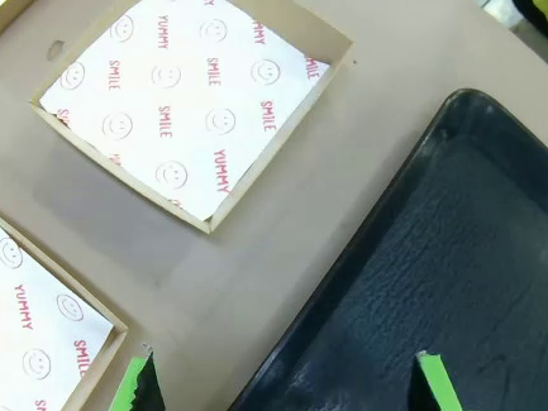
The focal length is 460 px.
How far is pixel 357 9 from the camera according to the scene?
0.304m

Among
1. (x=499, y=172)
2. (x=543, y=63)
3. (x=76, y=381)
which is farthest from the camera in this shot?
(x=543, y=63)

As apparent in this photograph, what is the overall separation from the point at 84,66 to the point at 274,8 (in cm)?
12.2

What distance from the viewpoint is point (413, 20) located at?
1.015 ft

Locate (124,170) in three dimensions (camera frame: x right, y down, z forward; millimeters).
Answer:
(-84, -21, 248)

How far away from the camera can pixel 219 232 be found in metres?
0.255

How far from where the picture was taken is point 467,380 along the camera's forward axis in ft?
0.808

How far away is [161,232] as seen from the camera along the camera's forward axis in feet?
0.823

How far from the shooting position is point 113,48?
0.848 ft

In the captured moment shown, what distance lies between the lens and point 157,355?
234mm

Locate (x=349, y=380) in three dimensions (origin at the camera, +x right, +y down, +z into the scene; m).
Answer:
(0.042, 0.096, 0.238)

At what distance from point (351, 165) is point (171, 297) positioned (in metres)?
0.131

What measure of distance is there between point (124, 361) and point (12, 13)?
24.4cm

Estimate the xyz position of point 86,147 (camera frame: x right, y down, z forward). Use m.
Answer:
(-0.102, -0.033, 0.236)

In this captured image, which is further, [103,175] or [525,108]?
[525,108]

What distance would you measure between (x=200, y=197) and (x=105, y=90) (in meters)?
0.088

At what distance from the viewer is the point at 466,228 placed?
10.62 inches

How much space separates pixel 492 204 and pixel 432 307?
8.3 cm

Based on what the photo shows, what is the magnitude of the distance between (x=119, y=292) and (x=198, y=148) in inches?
3.65

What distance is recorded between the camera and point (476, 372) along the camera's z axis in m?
0.248

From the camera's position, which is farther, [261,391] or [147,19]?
[147,19]

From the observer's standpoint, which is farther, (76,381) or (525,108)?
(525,108)

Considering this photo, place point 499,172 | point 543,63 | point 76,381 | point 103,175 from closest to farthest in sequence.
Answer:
1. point 76,381
2. point 103,175
3. point 499,172
4. point 543,63
